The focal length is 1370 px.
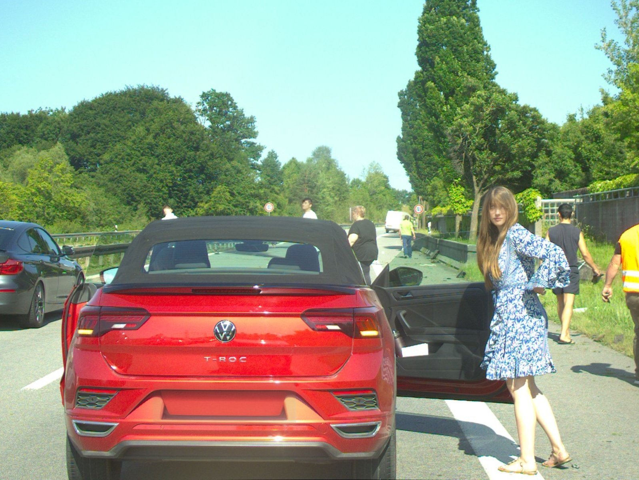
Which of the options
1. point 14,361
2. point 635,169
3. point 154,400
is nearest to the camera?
point 154,400

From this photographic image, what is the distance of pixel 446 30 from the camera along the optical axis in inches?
2505

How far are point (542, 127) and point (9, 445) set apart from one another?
4588cm

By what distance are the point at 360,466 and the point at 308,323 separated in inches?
30.1

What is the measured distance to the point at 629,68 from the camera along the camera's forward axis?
44.0 meters

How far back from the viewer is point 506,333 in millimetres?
8057

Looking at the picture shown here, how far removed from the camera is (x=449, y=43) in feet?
209

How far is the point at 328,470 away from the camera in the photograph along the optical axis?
24.3ft

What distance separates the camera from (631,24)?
142 ft

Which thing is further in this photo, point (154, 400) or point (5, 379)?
point (5, 379)

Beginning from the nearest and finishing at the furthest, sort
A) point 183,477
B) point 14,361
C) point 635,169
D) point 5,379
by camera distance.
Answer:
point 183,477
point 5,379
point 14,361
point 635,169

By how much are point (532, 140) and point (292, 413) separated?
46777 mm

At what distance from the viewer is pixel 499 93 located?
5492 cm

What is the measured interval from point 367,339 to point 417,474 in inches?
70.8

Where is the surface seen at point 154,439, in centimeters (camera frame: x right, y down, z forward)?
(-82, 98, 679)

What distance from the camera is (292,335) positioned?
6.84 meters

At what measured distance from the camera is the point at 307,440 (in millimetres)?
6774

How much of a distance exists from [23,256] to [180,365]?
11.5m

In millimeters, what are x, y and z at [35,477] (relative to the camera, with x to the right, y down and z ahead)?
(-1686, 1394, 8133)

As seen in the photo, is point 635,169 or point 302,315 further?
point 635,169

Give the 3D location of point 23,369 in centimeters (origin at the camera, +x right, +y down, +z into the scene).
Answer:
(-296, 128, 1374)

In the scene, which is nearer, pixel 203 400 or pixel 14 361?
pixel 203 400

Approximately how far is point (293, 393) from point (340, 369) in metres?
0.28
